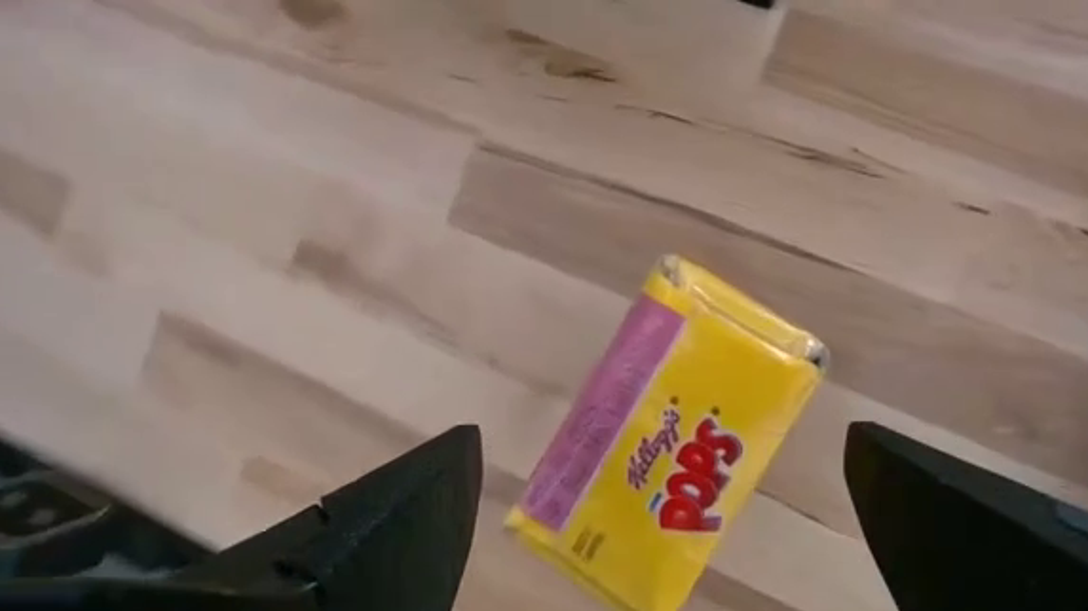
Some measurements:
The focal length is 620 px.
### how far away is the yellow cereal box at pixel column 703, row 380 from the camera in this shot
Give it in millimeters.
Around 126 millimeters.

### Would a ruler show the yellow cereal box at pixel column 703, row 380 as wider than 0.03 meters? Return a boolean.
True

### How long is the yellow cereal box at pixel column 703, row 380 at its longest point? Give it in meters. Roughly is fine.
Around 0.07 meters.

